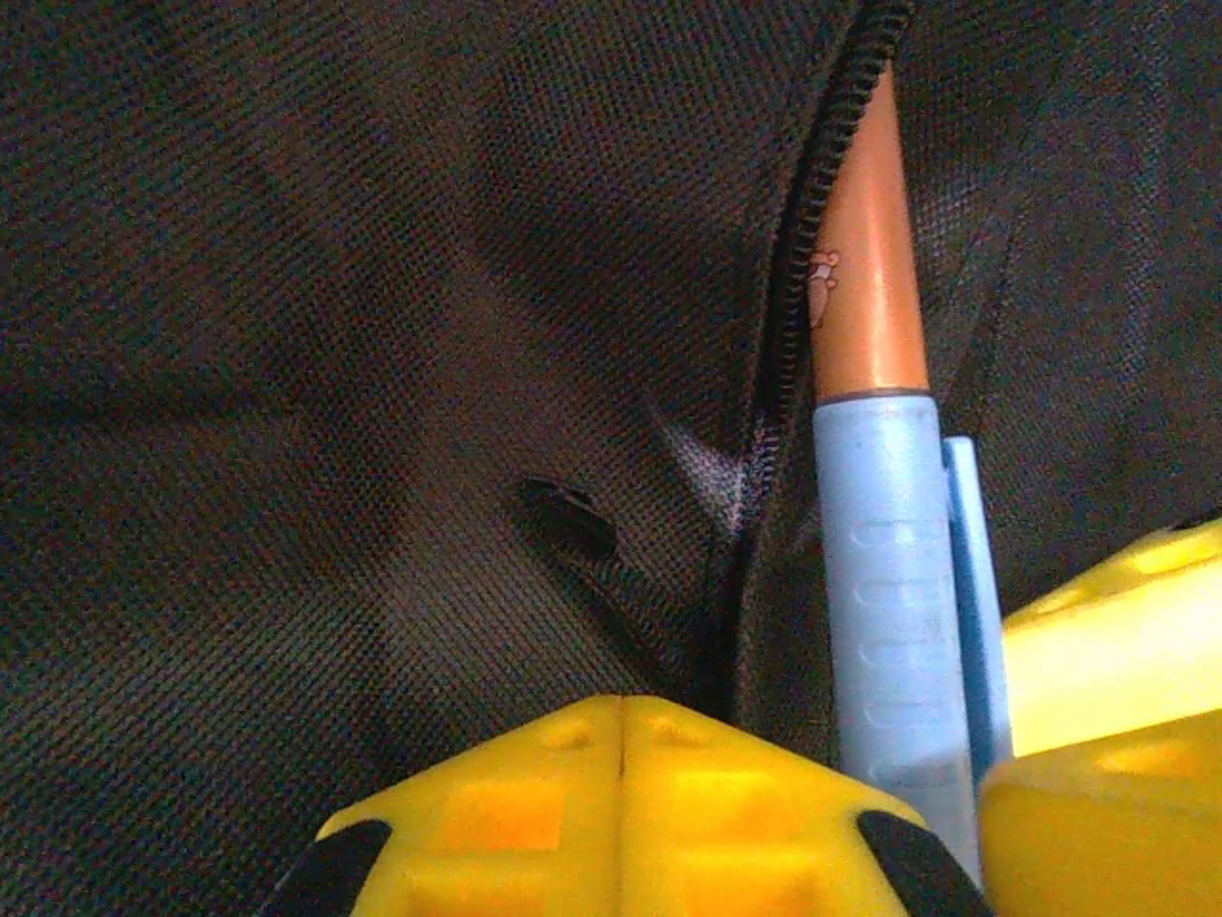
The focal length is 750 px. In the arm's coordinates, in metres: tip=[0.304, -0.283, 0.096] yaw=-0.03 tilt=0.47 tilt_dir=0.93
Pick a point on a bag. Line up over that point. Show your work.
Bag: at (405, 362)
Where the gripper would land: (601, 702)
Gap right in the picture ≈ -0.025 m
Gap up in the picture ≈ 0.046 m
Picture right, in the arm's axes = (cos(yaw), sin(yaw)) = (cos(-0.03), sin(-0.03)) = (1.000, -0.030)
Picture up, in the arm's axes = (-sin(yaw), cos(yaw)) = (0.030, 1.000)
Move = gap right · picture right + gap up · picture up = -0.025 · (1.000, -0.030) + 0.046 · (0.030, 1.000) = (-0.024, 0.047) m
New position = tip + move = (0.304, -0.283) + (-0.024, 0.047) = (0.280, -0.236) m
Length of the move = √((-0.024)² + 0.047²) = 0.053 m
Lined up before moving (within 0.02 m)? 0.053 ≥ 0.02, so no
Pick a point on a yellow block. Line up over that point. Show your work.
Yellow block: at (1114, 654)
Where the gripper would land: (601, 702)
Gap right in the picture ≈ 0.057 m
Gap up in the picture ≈ 0.010 m
Picture right, in the arm's axes = (cos(yaw), sin(yaw)) = (cos(-0.03), sin(-0.03)) = (1.000, -0.030)
Picture up, in the arm's axes = (-sin(yaw), cos(yaw)) = (0.030, 1.000)
Move = gap right · picture right + gap up · picture up = 0.057 · (1.000, -0.030) + 0.010 · (0.030, 1.000) = (0.057, 0.008) m
New position = tip + move = (0.304, -0.283) + (0.057, 0.008) = (0.361, -0.275) m
Length of the move = √(0.057² + 0.008²) = 0.058 m
Lined up before moving (within 0.02 m)? 0.058 ≥ 0.02, so no
